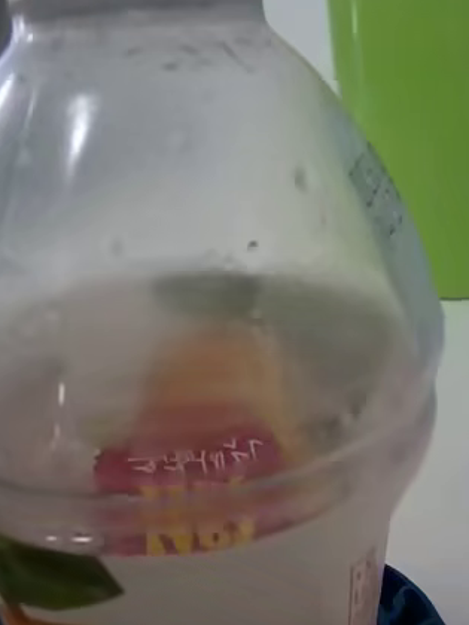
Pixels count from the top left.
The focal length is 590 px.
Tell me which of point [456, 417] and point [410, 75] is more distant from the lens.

point [410, 75]

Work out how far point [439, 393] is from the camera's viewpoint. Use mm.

around 292 millimeters

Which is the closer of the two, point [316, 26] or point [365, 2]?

point [365, 2]

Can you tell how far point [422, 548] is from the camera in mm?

around 214 millimeters

